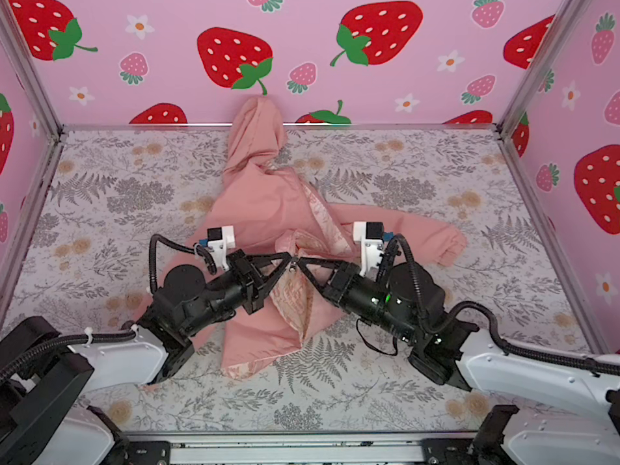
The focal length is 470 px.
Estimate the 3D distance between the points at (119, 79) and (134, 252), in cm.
43.3
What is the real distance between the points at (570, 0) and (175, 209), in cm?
95.1
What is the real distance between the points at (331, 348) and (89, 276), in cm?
50.5
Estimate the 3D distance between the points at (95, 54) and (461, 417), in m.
1.05
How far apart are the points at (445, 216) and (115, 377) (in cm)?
79.0
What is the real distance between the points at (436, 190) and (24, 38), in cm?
100.5
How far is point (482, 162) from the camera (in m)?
1.18
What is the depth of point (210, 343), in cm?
88.5
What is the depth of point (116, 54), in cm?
111.1
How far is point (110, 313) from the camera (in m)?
0.92
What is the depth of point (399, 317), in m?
0.65
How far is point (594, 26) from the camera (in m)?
0.96
